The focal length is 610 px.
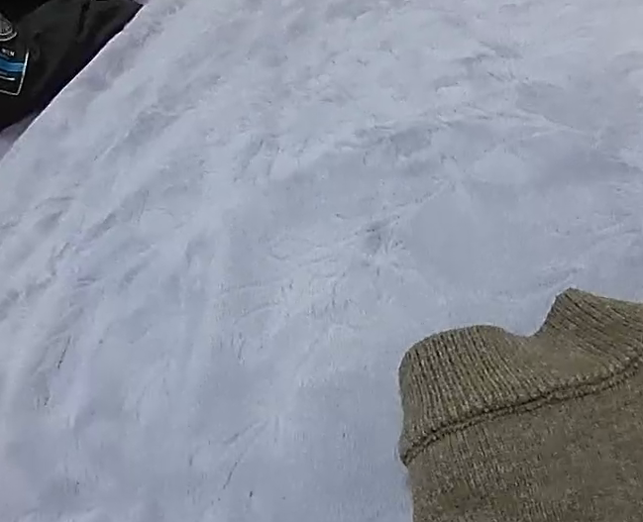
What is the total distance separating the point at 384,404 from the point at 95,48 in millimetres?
479

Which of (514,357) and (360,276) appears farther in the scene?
(360,276)

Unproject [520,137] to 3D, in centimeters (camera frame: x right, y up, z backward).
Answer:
(8.2, 5.5, -24.8)

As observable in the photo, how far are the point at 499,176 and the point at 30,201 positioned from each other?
1.028ft

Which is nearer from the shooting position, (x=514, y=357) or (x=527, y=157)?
(x=514, y=357)

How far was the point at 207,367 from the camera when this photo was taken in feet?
0.742

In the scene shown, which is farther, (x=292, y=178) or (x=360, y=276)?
(x=292, y=178)

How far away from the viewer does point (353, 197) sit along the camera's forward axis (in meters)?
0.258

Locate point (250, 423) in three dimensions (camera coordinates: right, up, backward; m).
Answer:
(-0.025, -0.054, -0.201)

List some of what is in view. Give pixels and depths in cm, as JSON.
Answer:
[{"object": "lavender plush blanket", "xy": [476, 131], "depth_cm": 25.9}]

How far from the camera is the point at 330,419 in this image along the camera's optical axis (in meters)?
0.190

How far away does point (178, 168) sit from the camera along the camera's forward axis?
0.328 meters

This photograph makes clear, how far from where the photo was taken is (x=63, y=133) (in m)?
0.448

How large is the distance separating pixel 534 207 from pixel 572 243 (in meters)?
0.023

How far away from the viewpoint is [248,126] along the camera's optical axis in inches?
12.80

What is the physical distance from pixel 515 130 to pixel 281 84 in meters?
0.144

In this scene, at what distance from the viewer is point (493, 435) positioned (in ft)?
0.451

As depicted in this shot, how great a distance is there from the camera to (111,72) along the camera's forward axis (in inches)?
19.23
